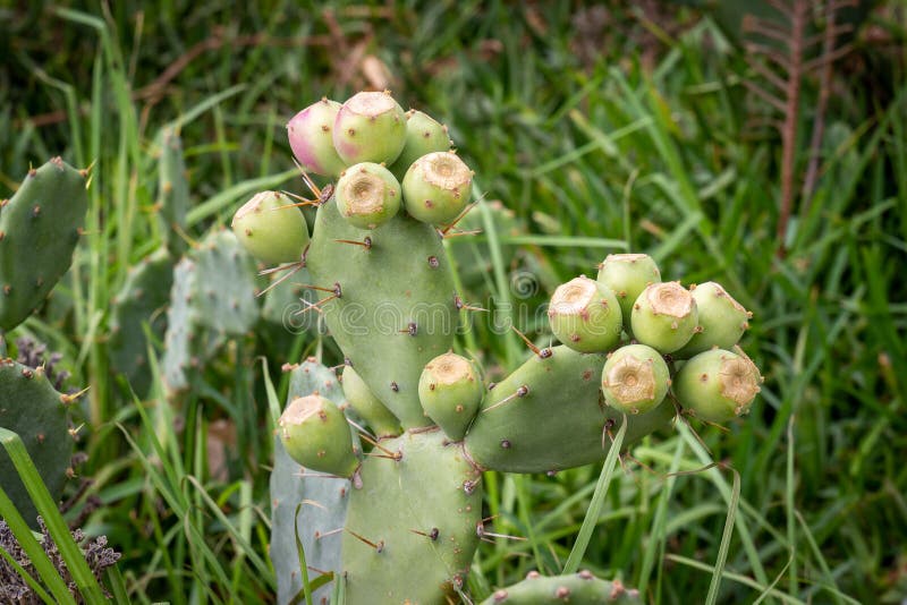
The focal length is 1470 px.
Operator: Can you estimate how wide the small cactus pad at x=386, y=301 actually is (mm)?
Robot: Approx. 90 millimetres
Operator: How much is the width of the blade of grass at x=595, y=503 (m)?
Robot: Approx. 0.009 metres
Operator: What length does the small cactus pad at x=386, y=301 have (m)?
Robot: Approx. 0.164 metres
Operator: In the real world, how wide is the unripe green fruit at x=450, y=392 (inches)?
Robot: Approx. 1.7 inches
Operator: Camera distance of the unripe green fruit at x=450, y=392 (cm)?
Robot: Approx. 95.3 centimetres
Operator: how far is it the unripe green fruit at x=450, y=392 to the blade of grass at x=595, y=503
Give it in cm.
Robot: Approx. 12.5 centimetres
